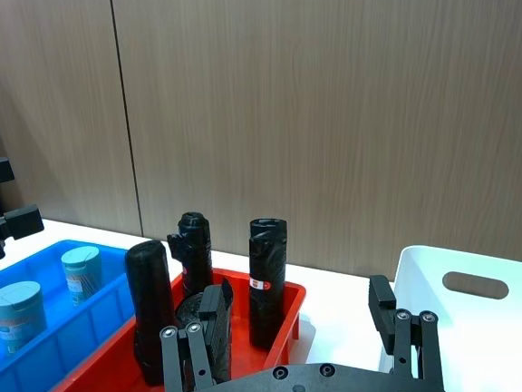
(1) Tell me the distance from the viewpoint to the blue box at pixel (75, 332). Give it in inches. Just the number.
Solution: 16.4
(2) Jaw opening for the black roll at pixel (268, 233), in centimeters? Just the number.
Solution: 4.0
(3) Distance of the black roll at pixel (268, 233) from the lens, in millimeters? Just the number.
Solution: 421
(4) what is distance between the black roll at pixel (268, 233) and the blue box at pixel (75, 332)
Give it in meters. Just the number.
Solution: 0.256
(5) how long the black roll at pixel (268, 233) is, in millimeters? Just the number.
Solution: 165
